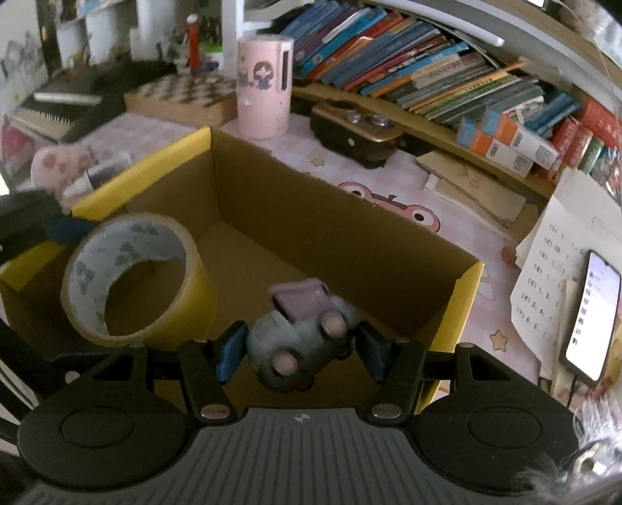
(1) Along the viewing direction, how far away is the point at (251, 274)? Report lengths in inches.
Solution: Its depth is about 10.9 inches.
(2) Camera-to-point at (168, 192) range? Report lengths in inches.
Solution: Roughly 9.0 inches.
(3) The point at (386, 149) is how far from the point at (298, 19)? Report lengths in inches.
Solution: Roughly 13.7 inches in a straight line.
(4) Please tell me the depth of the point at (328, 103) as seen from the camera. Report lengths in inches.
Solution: Looks like 16.2 inches.
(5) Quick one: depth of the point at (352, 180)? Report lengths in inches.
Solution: Estimated at 15.0 inches.
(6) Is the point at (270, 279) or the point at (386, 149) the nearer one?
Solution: Going with the point at (270, 279).
